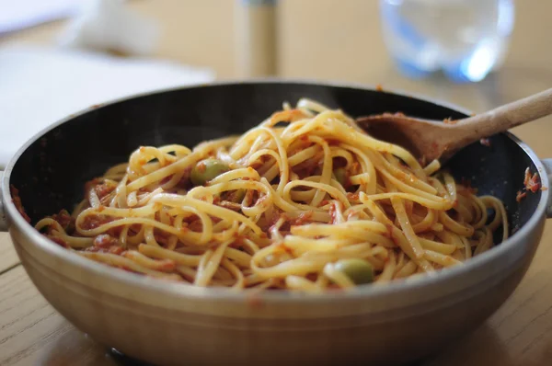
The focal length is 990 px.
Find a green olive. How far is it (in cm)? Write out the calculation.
Location: (356, 270)
Edges: (336, 262), (373, 277)
Size in the image = √((373 − 336)² + (277 − 262)²) = 40 px
Physical size ≈ 1.8 cm
Depth = focal length × physical size / size in the image = 990 × 1.8 / 40 = 44.5 cm
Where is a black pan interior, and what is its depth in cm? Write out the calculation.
Location: (231, 116)
Edges: (17, 160), (514, 142)
Size in the image = √((514 − 17)² + (160 − 142)²) = 497 px
Physical size ≈ 28.5 cm
Depth = focal length × physical size / size in the image = 990 × 28.5 / 497 = 56.8 cm
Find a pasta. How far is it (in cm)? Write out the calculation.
Location: (279, 210)
Edges: (36, 224), (503, 206)
Size in the image = √((503 − 36)² + (224 − 206)²) = 467 px
Physical size ≈ 23.8 cm
Depth = focal length × physical size / size in the image = 990 × 23.8 / 467 = 50.5 cm
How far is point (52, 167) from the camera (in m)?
0.524
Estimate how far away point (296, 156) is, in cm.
53.5
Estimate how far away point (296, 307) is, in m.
0.368
